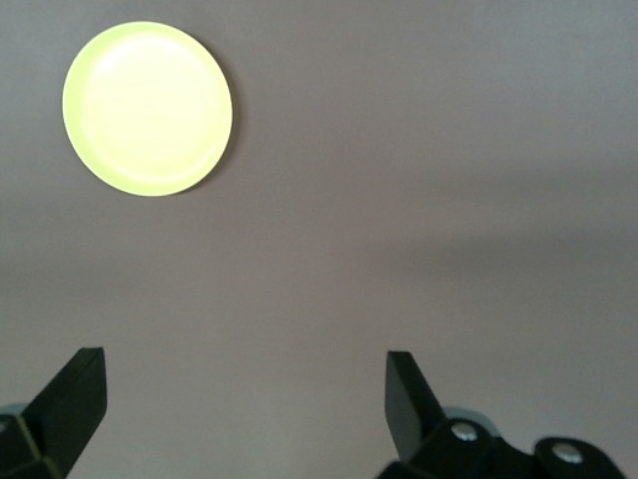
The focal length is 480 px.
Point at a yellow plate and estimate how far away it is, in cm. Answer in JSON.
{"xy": [147, 96], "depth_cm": 52.1}
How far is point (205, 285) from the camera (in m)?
0.564
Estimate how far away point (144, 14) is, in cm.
50.9
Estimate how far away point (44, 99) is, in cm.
53.3
